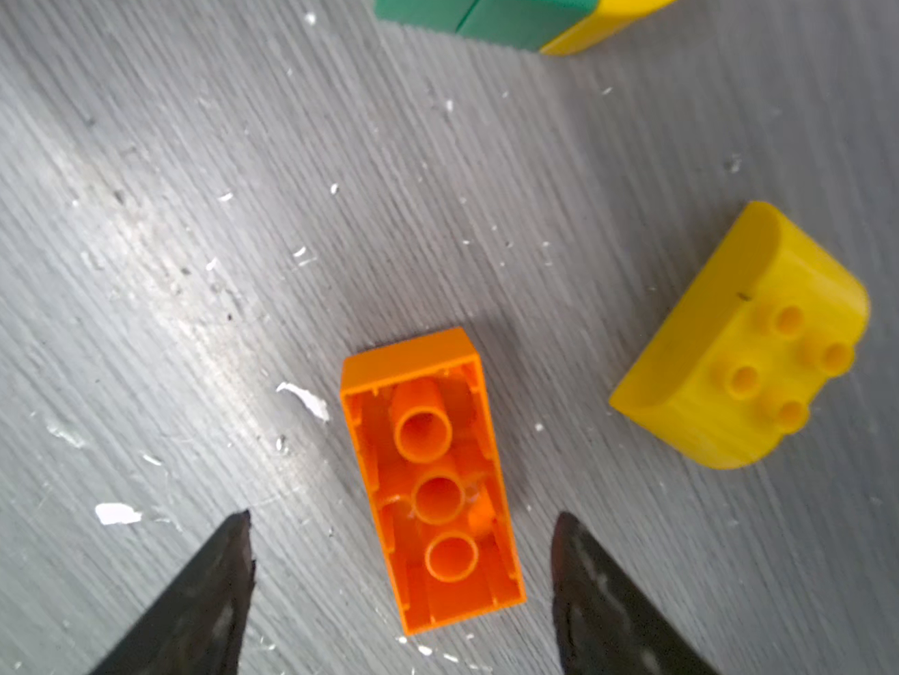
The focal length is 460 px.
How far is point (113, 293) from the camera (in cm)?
11.0
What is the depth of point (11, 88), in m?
0.100
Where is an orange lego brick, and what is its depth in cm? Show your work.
Pixel: (412, 386)
Opposite edges: (400, 343), (475, 616)
Apparent size = sqrt((475 - 400)^2 + (616 - 343)^2) = 283 px
True size: about 6.5 cm
Distance = focal length * true size / apparent size = 460 * 6.5 / 283 = 10.6 cm
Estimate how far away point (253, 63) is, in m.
0.103
